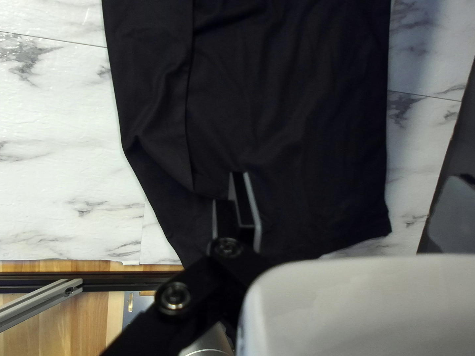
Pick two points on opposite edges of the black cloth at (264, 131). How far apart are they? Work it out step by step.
Physical size ≈ 37.7 cm
Edges: (120, 132), (385, 131)
Size in pixels = √((385 − 120)² + (132 − 131)²) = 265 px
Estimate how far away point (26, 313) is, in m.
0.392
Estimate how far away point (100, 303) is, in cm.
49.2
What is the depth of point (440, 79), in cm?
50.9
